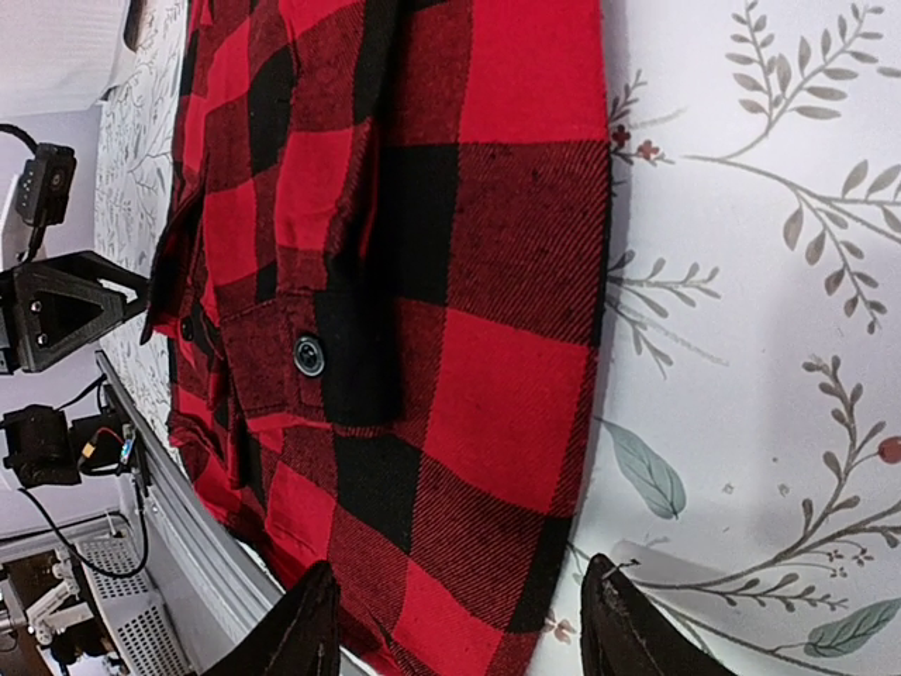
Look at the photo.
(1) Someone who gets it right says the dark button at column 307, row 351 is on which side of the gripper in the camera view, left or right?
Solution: left
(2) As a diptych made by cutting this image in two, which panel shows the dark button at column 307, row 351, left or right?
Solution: left
